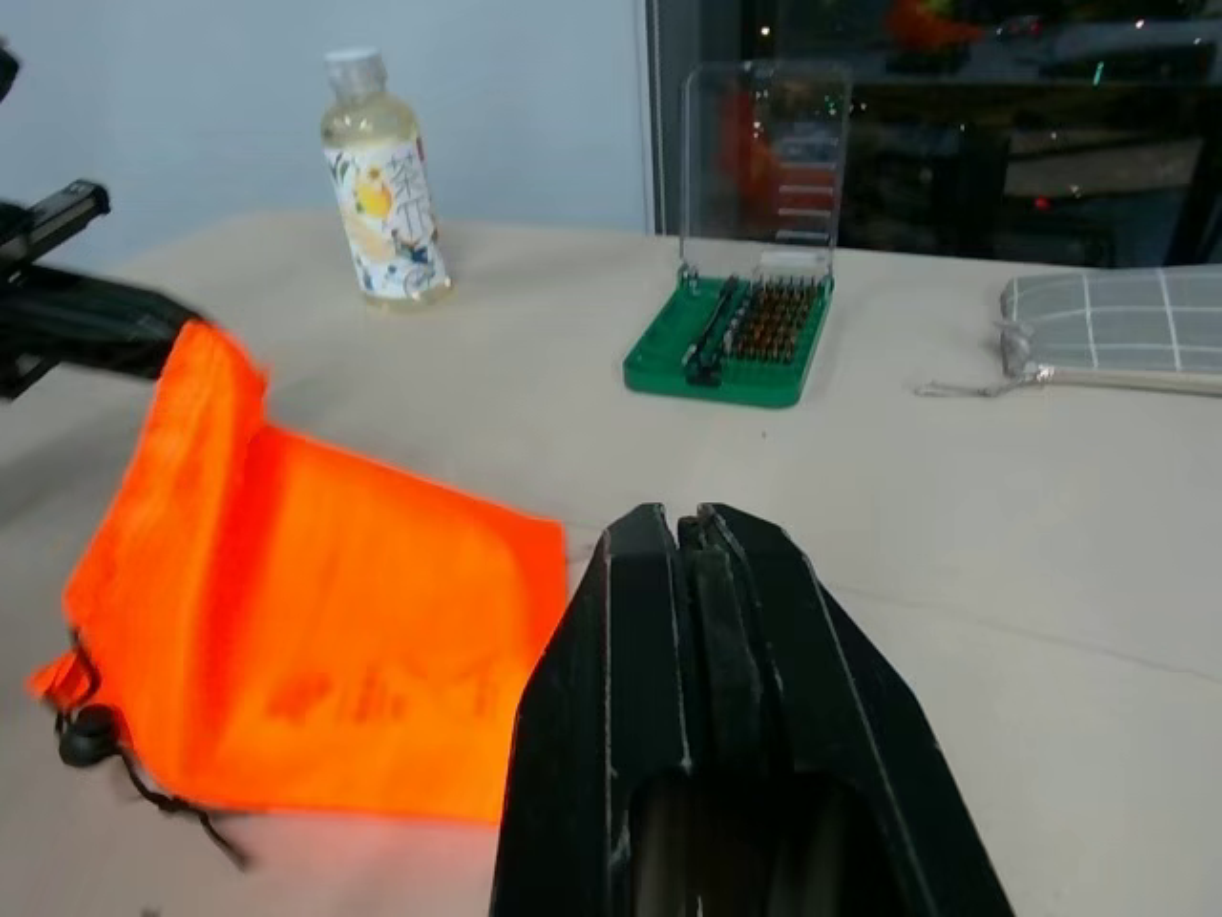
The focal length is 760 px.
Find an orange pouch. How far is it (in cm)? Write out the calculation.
Pixel: (312, 625)
Edge pixels: (234, 809), (386, 469)
Apparent size = sqrt((386 - 234)^2 + (809 - 469)^2) = 372 px
Physical size ≈ 11.8 cm
Distance from the camera = focal length * physical size / apparent size = 760 * 11.8 / 372 = 24.1 cm
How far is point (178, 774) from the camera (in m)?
0.22
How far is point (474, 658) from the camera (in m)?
0.25
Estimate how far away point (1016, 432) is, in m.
0.38
